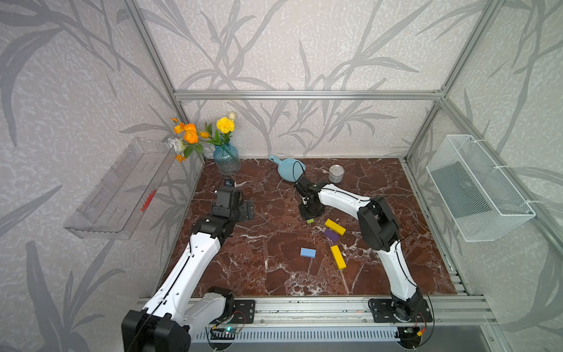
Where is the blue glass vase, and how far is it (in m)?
(227, 158), 1.074 m
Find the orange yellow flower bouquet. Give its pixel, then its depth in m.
(193, 140), 0.809 m
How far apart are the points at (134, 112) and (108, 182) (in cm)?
26.3
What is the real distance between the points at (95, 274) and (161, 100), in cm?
66.7
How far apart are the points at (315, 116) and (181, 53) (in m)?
0.62
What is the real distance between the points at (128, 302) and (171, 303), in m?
0.51
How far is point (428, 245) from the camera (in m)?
0.91
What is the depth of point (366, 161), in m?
1.23
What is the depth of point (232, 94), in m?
0.96
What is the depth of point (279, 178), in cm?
113.8
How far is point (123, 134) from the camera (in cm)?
71.2
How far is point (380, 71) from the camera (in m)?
0.91
